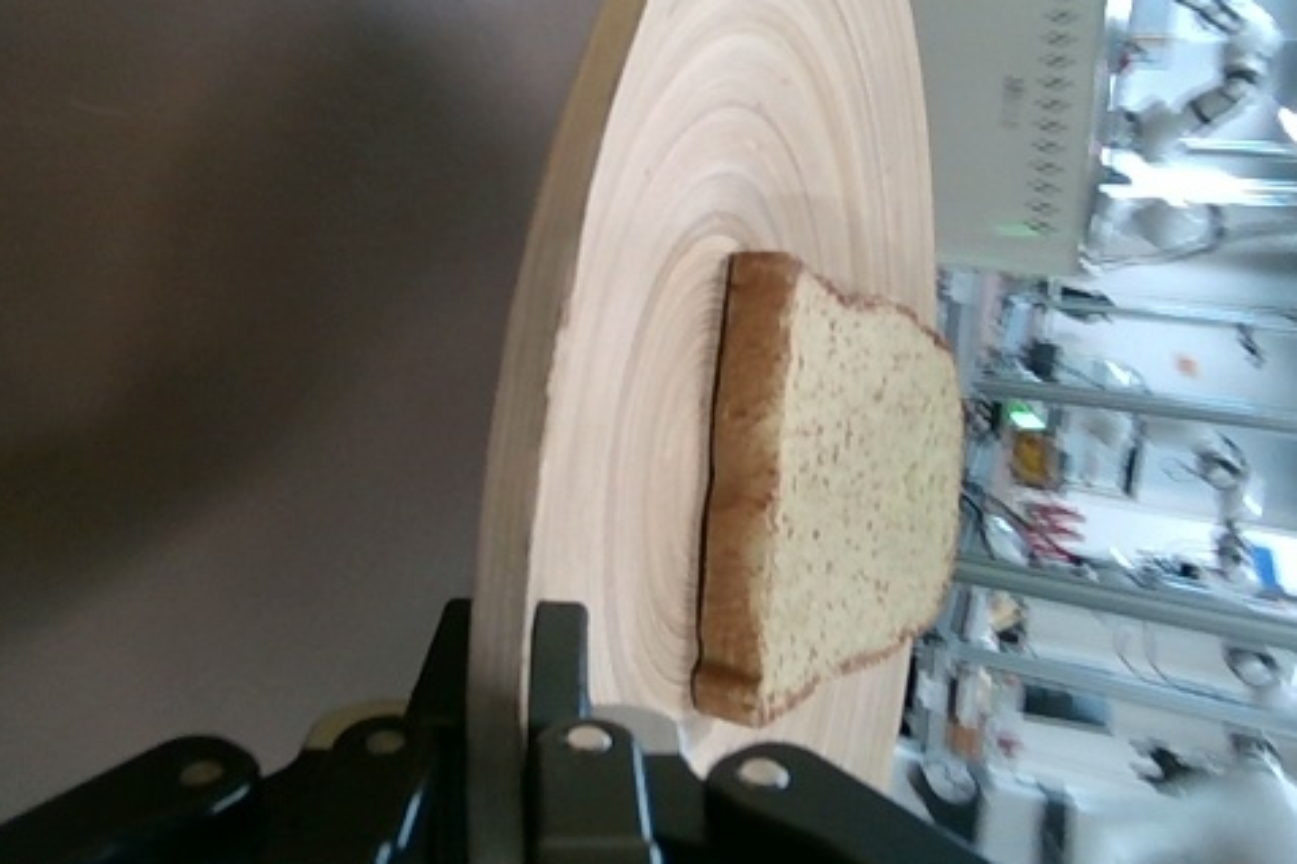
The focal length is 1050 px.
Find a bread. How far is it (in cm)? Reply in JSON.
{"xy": [835, 391], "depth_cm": 27.5}
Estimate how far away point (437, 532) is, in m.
0.303
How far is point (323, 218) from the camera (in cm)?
24.3
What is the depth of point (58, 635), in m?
0.189
